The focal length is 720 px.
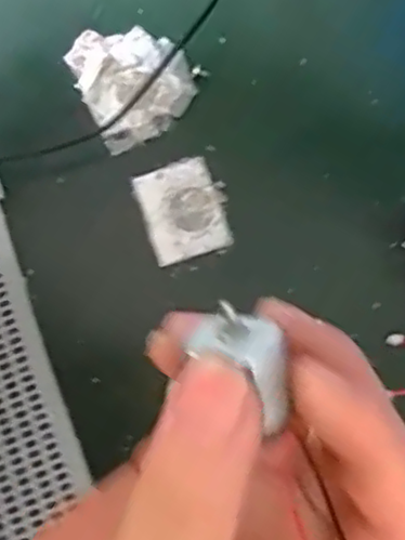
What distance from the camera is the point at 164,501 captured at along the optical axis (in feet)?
0.431

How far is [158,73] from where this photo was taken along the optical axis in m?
0.356

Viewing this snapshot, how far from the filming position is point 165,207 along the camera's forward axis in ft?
1.129

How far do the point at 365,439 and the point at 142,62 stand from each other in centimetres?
26.7

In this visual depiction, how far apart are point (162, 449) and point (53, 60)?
19.76 inches

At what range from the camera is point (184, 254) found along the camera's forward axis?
339mm

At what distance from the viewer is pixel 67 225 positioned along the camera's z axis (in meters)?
0.483

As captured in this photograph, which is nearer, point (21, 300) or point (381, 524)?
point (381, 524)

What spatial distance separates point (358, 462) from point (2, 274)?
235 mm

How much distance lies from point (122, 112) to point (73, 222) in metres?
0.146

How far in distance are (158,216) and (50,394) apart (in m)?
0.095

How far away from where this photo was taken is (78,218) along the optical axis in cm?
48.1

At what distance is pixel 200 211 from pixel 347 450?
214 millimetres

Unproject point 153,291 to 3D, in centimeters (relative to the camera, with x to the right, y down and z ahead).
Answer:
(-3.3, 1.4, 48.2)

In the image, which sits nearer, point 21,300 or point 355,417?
point 355,417

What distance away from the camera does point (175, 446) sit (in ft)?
0.428

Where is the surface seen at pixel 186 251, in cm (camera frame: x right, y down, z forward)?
(-0.8, -0.9, 33.9)

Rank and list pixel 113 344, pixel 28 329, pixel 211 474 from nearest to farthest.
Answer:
pixel 211 474
pixel 28 329
pixel 113 344

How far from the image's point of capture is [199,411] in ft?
0.426

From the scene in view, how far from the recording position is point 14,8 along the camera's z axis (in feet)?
1.837

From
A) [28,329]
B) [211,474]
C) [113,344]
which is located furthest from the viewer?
[113,344]

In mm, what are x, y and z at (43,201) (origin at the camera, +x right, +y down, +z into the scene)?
(-107, -47, 480)
